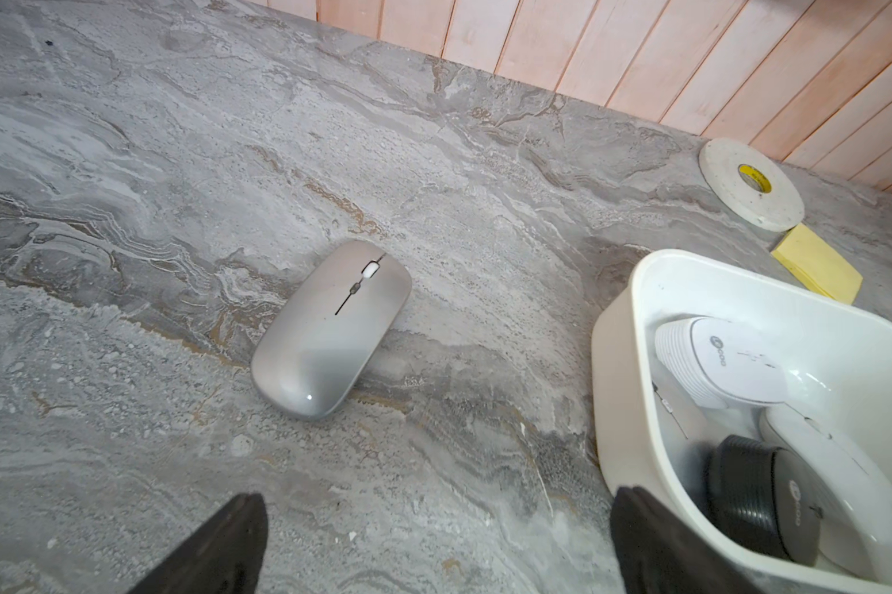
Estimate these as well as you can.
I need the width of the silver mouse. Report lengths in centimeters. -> 5.5
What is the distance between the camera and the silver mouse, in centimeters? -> 21.0
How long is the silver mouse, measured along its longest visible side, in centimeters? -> 10.4
